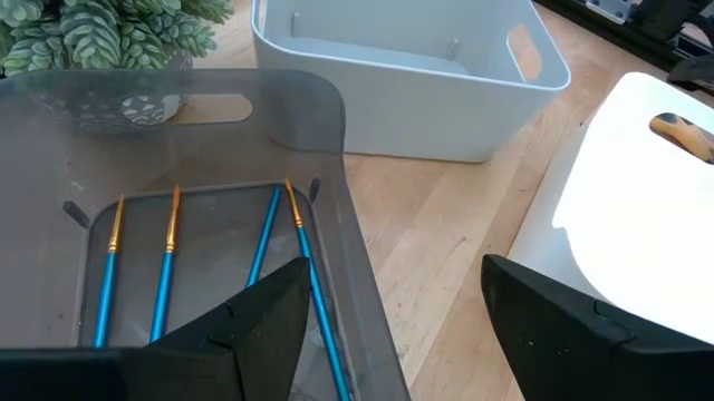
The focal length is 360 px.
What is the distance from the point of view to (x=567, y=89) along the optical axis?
36.8 centimetres

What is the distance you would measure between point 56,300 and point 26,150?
7.1cm

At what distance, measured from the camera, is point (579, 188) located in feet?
0.70

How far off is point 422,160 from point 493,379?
15.1 centimetres

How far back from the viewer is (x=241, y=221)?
0.21 metres

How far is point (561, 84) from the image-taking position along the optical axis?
224mm

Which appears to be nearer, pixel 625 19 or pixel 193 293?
pixel 193 293

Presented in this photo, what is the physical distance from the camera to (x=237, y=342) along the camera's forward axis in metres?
0.06

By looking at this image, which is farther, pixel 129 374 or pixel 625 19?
pixel 625 19

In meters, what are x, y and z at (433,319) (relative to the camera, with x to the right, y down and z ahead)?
(0.043, 0.067, 0.210)

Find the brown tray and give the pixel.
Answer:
[335,145]

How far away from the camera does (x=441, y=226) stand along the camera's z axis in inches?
9.64

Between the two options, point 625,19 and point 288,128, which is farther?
point 625,19

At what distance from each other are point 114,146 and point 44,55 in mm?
46

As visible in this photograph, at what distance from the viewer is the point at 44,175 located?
166 mm

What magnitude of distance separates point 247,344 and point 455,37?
0.33 m

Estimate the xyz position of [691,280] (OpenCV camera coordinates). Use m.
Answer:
(0.244, 0.056, 0.263)

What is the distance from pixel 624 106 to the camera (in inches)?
9.72
